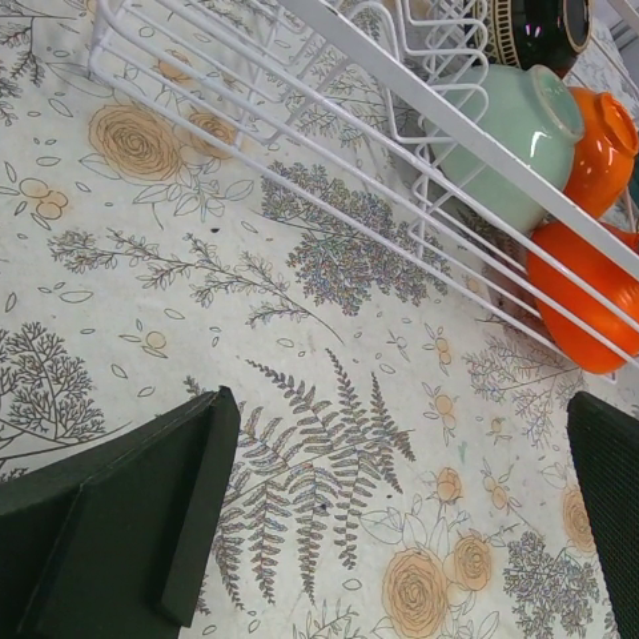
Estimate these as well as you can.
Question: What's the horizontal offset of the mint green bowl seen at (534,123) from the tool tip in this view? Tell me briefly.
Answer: Approximately 8 cm right.

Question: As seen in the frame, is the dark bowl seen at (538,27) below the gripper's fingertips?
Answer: No.

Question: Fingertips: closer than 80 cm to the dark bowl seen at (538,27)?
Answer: yes

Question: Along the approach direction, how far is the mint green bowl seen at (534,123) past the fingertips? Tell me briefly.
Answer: The mint green bowl seen at (534,123): 23 cm.

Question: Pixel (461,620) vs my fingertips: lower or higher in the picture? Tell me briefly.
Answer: In the picture, pixel (461,620) appears lower than the fingertips.

